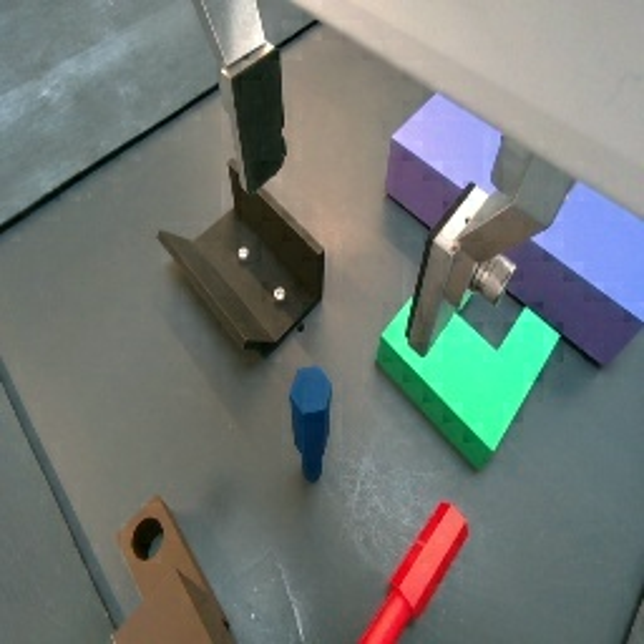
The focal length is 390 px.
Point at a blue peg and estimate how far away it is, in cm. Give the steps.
Location: (308, 416)
Opposite edges: (293, 423), (328, 423)
Apparent size = 328 − 293 = 35 px
True size ≈ 1.9 cm
Depth = focal length × true size ÷ apparent size = 390 × 1.9 ÷ 35 = 21.2 cm
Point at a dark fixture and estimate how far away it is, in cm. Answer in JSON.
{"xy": [252, 272], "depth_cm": 36.0}
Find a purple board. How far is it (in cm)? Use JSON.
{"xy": [597, 255], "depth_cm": 30.5}
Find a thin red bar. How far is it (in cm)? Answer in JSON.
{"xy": [416, 574], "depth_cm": 24.1}
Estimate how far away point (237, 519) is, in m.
0.274
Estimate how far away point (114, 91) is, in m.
0.429
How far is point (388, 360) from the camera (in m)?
0.311
